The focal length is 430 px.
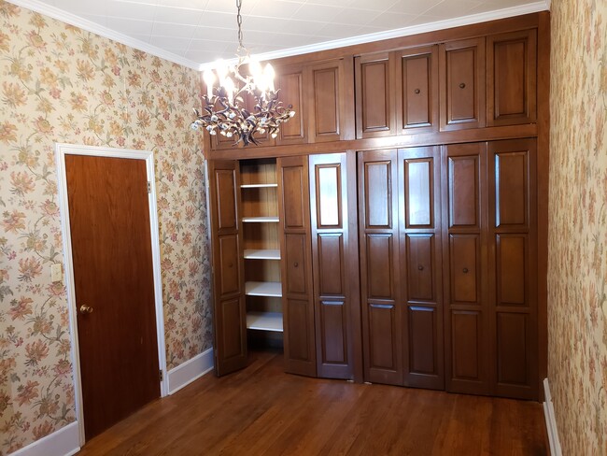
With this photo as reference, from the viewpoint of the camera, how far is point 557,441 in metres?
2.37

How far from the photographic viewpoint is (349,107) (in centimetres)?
366

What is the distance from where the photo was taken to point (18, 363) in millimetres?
2609

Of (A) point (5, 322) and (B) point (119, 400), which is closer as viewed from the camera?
(A) point (5, 322)

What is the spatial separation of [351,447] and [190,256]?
2189mm

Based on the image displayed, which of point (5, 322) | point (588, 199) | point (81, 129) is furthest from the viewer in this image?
point (81, 129)

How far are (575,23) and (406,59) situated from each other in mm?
1830

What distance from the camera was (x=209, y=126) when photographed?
7.28ft

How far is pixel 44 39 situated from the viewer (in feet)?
9.05

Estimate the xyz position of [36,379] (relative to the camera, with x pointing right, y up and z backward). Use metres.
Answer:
(-1.70, -0.97, -2.72)

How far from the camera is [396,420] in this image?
10.4 ft

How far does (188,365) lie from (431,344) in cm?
221

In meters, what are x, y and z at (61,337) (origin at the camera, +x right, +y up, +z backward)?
(-1.63, -0.74, -2.87)

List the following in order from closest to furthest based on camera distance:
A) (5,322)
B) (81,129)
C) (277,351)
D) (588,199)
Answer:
(588,199) < (5,322) < (81,129) < (277,351)

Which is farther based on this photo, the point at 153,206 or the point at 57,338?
the point at 153,206

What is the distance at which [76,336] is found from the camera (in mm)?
2959

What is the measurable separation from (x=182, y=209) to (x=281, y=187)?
0.94 m

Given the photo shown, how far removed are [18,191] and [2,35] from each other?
914 millimetres

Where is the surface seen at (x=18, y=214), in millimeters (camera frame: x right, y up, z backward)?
(-1751, 83, -2621)

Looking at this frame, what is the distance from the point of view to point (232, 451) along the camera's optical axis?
2867 mm

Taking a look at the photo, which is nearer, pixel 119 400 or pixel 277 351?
pixel 119 400

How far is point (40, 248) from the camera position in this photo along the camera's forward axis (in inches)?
108

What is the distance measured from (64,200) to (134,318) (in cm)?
110
